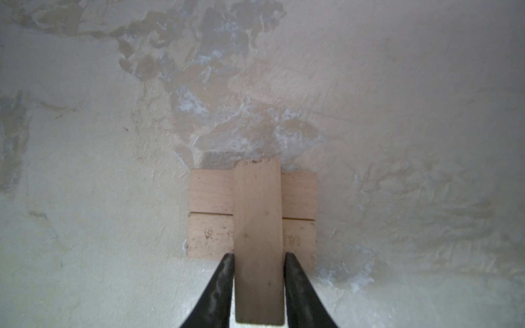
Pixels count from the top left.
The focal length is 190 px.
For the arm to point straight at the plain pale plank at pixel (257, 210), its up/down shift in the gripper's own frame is 2.6 centimetres up.
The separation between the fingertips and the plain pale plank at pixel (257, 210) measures 2.8 centimetres.
